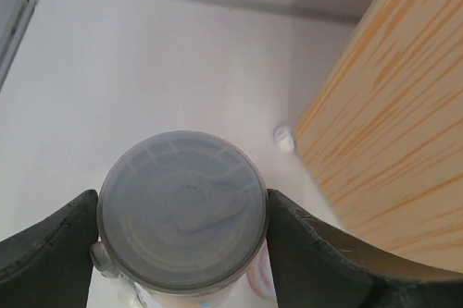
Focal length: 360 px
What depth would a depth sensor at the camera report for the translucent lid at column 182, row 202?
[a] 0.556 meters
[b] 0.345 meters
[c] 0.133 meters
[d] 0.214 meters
c

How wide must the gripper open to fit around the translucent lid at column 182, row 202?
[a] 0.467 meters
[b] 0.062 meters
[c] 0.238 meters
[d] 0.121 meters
b

